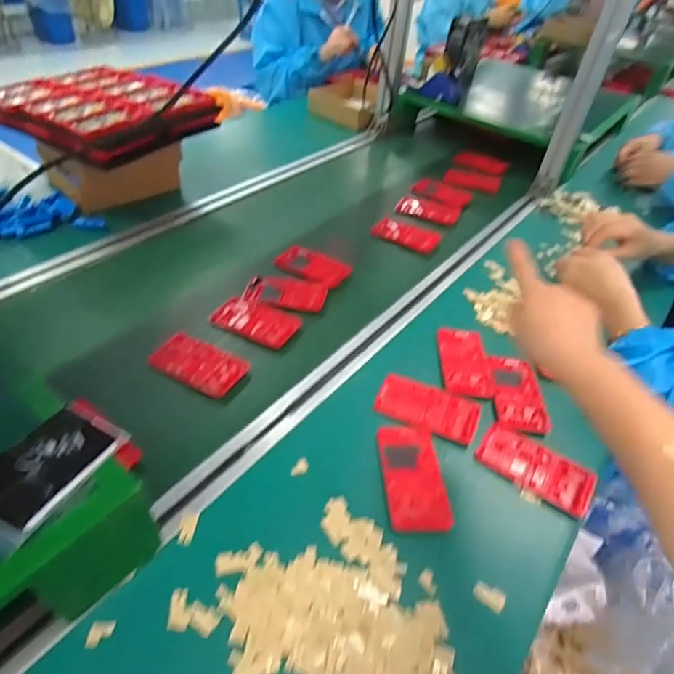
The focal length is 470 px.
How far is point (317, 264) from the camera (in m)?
0.768
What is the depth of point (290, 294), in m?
0.712
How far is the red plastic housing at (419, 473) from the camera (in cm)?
50.9
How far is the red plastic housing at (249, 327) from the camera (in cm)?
66.6
